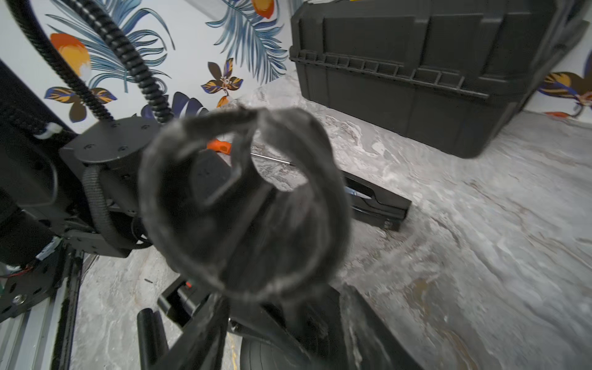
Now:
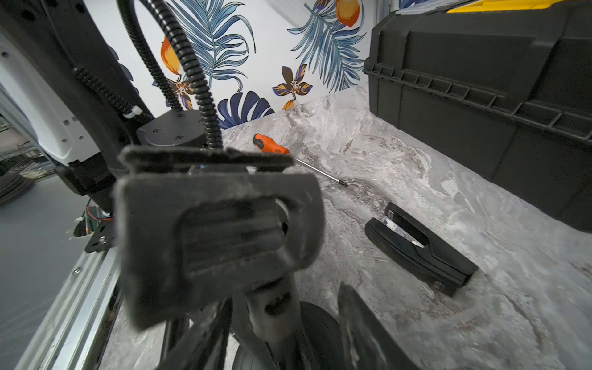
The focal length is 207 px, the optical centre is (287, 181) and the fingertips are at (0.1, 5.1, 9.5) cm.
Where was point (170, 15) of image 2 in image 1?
[89, 3]
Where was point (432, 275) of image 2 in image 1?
[382, 217]
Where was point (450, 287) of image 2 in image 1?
[395, 223]
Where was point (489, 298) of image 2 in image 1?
[422, 223]
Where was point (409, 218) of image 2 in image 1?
[355, 178]
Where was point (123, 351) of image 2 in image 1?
out of view
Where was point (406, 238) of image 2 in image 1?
[356, 195]
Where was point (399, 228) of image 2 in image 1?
[349, 188]
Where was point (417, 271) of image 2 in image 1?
[370, 219]
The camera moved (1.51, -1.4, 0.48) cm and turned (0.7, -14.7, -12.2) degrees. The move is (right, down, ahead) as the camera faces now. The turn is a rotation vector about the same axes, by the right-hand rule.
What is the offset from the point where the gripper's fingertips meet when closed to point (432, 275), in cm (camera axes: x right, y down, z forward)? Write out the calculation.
Match in image 1: (382, 217)
Lens distortion: small, but non-square pixels can throw off triangulation
Depth by eye ≈ 20.3 cm
Right of the camera ≈ 14.3 cm
Down from the camera ≈ 8.6 cm
From the fingertips = (right, down, depth) - fingertips = (14.3, 8.6, 20.3) - (0.1, 5.1, 9.5) = (14.2, 3.5, 10.8) cm
Would the fingertips close on that exact spot? no
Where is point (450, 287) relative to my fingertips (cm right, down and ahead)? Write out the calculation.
Match in image 1: (395, 223)
Lens distortion: small, but non-square pixels can throw off triangulation
Depth by eye ≈ 19.4 cm
Right of the camera ≈ 15.3 cm
Down from the camera ≈ 9.3 cm
From the fingertips = (right, down, depth) - fingertips = (15.3, 9.3, 19.4) - (0.1, 5.1, 9.5) = (15.2, 4.2, 9.9) cm
Would the fingertips close on that exact spot? no
